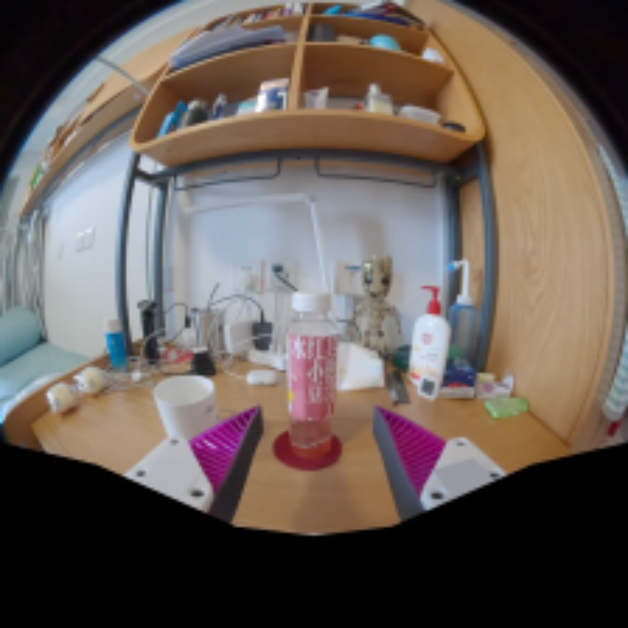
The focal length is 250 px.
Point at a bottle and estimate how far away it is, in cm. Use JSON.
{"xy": [312, 337], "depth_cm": 22.6}
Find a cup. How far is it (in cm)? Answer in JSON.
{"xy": [183, 405], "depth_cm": 20.5}
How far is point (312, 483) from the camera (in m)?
0.215
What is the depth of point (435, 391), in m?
0.379
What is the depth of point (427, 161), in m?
0.463
